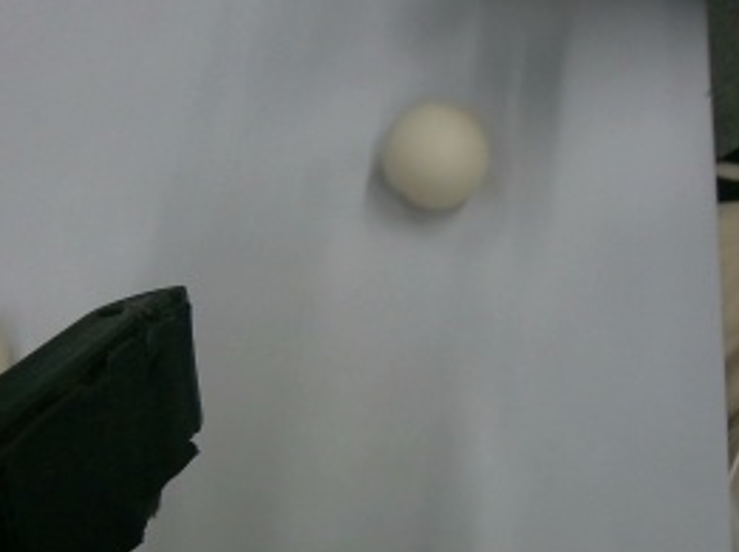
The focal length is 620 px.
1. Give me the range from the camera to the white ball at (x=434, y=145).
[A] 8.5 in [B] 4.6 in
[A]
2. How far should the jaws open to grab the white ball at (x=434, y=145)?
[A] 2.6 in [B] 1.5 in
[B]
